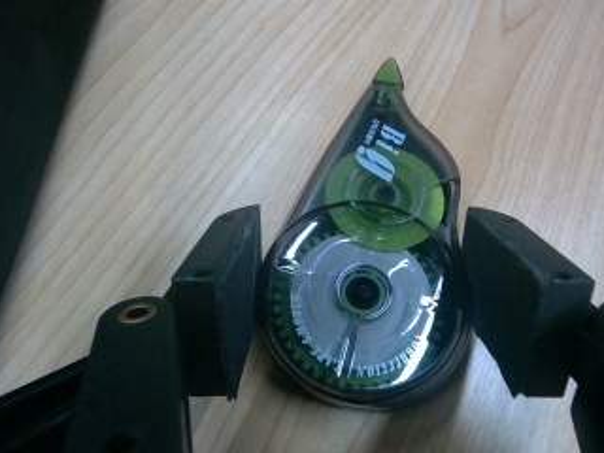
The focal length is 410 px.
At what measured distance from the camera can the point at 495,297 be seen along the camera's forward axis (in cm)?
7.9

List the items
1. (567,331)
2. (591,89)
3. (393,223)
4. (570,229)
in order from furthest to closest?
1. (591,89)
2. (570,229)
3. (393,223)
4. (567,331)

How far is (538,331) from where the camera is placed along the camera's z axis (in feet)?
0.219

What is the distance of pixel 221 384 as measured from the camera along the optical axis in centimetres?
7.3

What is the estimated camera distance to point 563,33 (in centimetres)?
15.4

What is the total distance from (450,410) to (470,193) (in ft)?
0.203

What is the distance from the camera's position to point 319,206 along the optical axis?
93 mm

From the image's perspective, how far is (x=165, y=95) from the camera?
14.0 centimetres

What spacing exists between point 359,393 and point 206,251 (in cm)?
4.0

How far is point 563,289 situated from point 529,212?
0.202ft

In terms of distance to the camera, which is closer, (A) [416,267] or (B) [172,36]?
(A) [416,267]

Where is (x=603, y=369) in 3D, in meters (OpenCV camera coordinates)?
(0.045, 0.021, 0.058)

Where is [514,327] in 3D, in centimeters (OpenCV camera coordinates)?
(3.9, 1.9, 7.3)

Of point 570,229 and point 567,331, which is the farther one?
point 570,229

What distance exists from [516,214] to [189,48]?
12.5 cm

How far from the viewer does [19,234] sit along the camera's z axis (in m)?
0.113

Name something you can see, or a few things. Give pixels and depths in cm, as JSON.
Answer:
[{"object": "teardrop-shaped correction tape dispenser", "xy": [369, 234], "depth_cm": 8.8}]

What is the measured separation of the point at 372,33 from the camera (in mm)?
154
